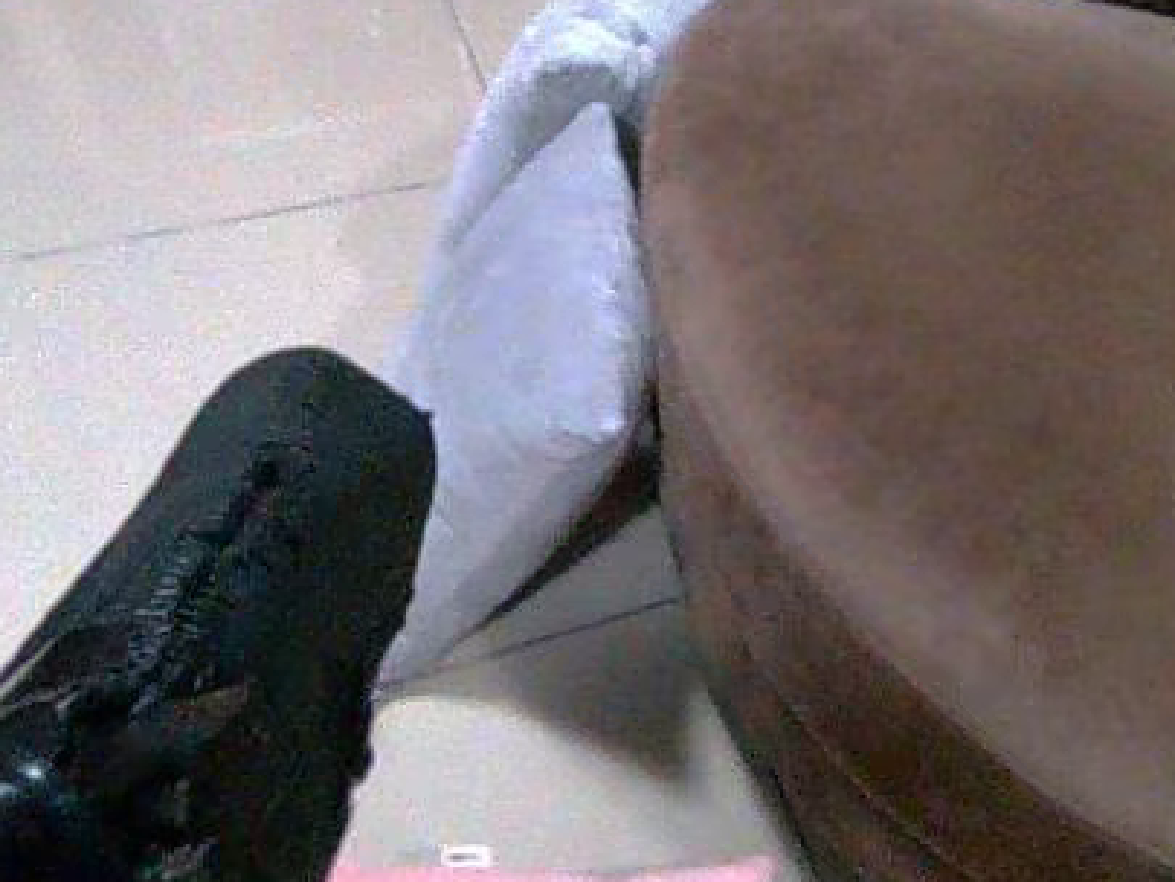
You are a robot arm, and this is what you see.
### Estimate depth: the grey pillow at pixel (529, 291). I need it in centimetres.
The camera is 70.6 cm from the grey pillow at pixel (529, 291).

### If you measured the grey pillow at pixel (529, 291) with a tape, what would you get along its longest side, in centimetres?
Approximately 32.3 cm.

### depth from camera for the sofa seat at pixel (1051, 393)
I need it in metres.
Close to 0.580 m.

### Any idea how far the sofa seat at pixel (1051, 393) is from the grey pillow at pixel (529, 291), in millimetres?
Best guess: 310 mm.

